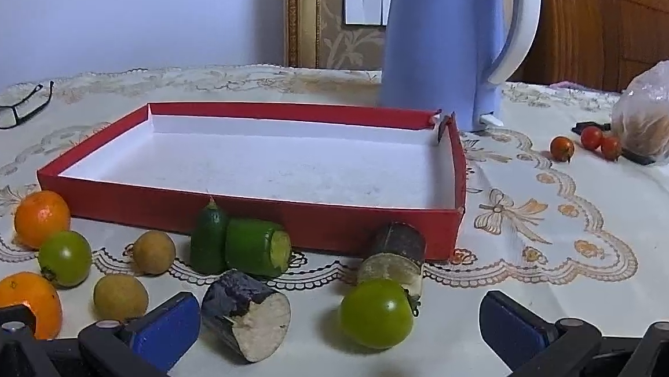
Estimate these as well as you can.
whats closer to the camera the green fruit at x=376, y=314 or the red box at x=331, y=173
a) the green fruit
b) the red box
a)
Give me the direct distance from the blue kettle at x=450, y=53 to the plastic bag at x=656, y=115.
a) 12.8 cm
b) 23.9 cm
c) 44.8 cm
d) 83.8 cm
b)
2 cm wide hole, the green fruit at x=376, y=314 pass or not
a) Yes
b) No
b)
